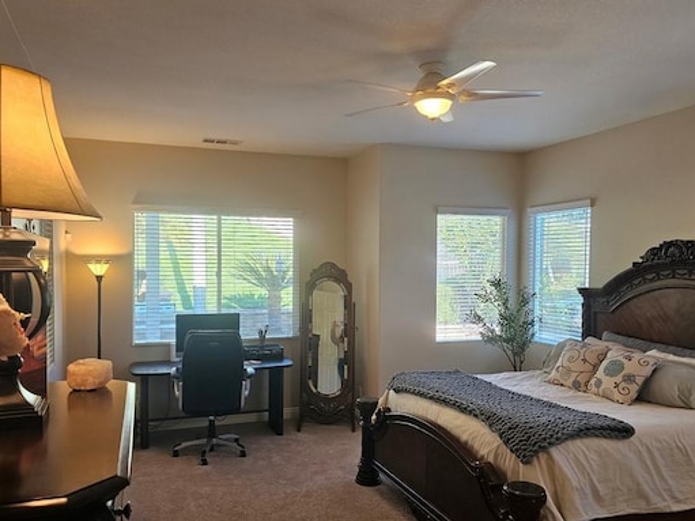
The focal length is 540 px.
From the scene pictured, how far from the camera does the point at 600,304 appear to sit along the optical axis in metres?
4.71

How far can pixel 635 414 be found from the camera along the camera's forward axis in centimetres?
315

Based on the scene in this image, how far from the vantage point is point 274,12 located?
2551mm

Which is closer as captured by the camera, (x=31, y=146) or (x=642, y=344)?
(x=31, y=146)

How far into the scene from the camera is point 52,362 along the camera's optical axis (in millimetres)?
4101

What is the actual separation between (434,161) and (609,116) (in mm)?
1595

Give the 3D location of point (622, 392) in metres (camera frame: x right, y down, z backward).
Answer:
(1.75, 0.84, -3.51)

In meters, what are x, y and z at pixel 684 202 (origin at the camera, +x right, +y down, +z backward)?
(2.51, -0.43, -4.18)

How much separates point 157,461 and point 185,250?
2.03 m

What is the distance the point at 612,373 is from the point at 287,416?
317cm

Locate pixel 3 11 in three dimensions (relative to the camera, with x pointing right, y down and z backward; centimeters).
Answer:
(-155, -112, -244)

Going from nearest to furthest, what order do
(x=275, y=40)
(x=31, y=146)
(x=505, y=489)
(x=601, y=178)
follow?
(x=31, y=146)
(x=505, y=489)
(x=275, y=40)
(x=601, y=178)

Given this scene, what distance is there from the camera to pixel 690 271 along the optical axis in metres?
4.00

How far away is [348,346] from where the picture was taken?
534 cm

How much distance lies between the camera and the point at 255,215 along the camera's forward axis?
5544mm

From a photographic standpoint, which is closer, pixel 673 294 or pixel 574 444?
pixel 574 444

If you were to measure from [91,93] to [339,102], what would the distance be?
1681 millimetres

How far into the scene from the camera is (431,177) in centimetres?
542

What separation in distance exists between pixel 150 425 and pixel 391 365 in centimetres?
237

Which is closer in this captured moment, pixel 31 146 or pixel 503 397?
pixel 31 146

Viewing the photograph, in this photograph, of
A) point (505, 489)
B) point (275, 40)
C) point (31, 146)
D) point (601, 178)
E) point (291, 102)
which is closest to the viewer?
point (31, 146)

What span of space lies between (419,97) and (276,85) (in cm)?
99

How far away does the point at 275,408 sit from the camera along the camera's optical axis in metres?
5.04
